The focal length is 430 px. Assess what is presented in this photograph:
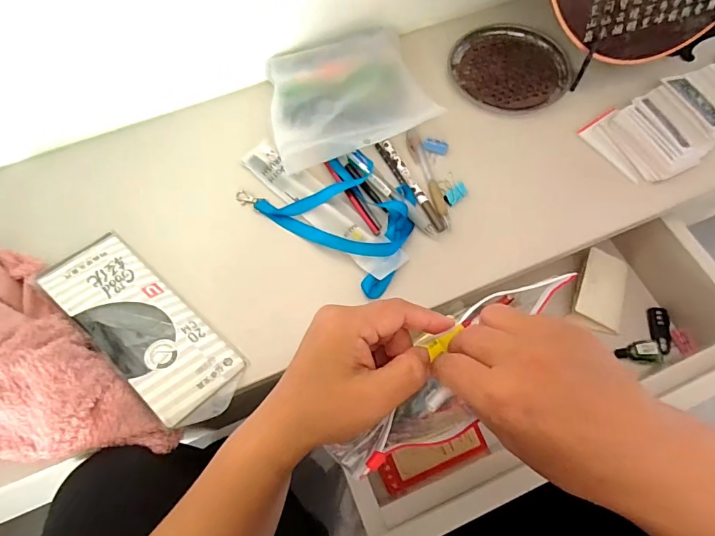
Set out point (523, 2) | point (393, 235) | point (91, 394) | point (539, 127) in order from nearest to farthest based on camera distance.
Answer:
point (91, 394) < point (393, 235) < point (539, 127) < point (523, 2)

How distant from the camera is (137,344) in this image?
1.320 ft

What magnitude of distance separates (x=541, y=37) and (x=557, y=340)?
1.664 feet

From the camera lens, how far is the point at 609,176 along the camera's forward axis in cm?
49.0

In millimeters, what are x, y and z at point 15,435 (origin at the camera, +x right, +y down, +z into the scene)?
(-297, 145, 380)

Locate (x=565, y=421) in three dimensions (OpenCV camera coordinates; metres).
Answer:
(0.100, 0.074, 0.209)

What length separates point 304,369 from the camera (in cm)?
25.4

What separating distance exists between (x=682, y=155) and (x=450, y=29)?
1.038 ft

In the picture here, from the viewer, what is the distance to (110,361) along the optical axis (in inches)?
15.57

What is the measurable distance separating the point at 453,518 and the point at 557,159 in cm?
39.7

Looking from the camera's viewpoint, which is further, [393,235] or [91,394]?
[393,235]

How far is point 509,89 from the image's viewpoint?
536 millimetres

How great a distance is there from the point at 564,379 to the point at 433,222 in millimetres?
260

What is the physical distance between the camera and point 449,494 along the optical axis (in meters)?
0.390

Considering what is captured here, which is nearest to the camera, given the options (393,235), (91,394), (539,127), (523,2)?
(91,394)

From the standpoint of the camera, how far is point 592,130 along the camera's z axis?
0.511 metres

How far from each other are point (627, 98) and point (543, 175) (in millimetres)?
148

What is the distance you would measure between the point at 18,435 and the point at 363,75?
0.486 m

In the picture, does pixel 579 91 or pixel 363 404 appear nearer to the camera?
pixel 363 404

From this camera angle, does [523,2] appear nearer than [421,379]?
No

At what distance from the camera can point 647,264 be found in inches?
22.78

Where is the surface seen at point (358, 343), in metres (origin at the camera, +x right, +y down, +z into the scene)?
(0.001, 0.044, 0.255)

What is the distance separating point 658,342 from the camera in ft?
1.789
